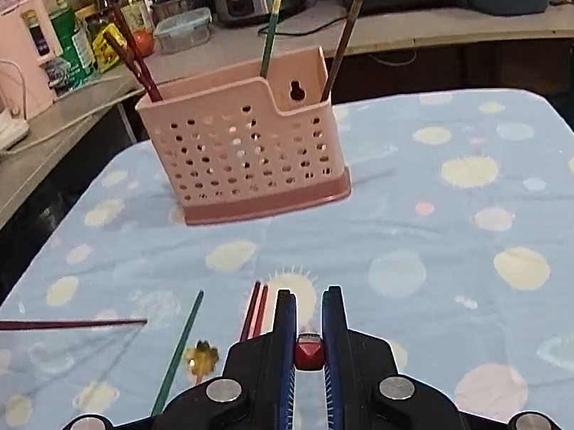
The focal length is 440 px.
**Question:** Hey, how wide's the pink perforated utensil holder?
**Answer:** Approx. 0.181 meters

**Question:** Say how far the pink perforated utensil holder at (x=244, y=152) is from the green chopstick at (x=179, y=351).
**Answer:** Approx. 0.197 meters

